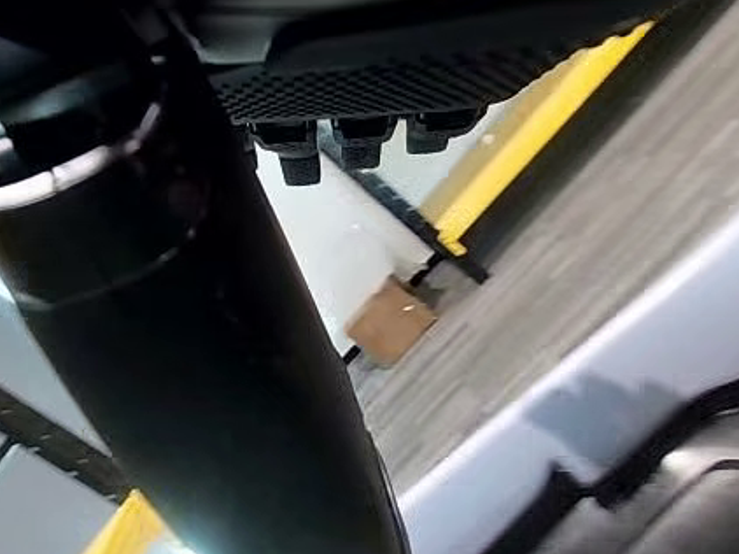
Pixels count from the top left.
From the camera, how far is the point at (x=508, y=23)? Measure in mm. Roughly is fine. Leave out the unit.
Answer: 53
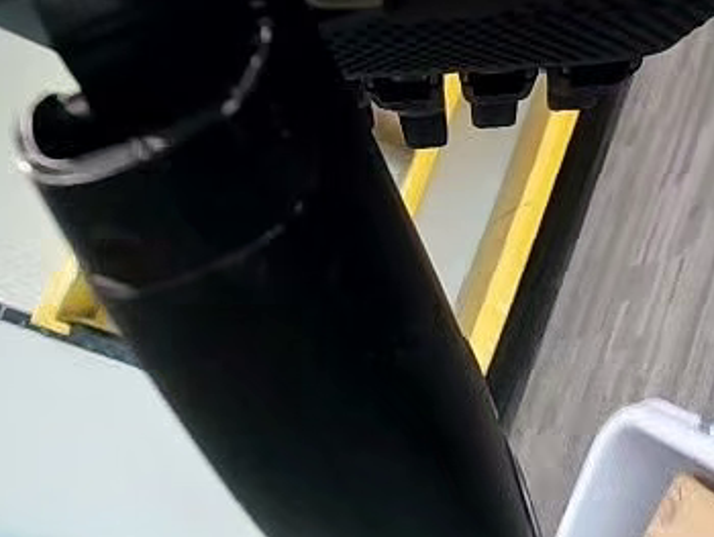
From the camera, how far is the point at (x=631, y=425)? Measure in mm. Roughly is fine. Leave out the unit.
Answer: 418
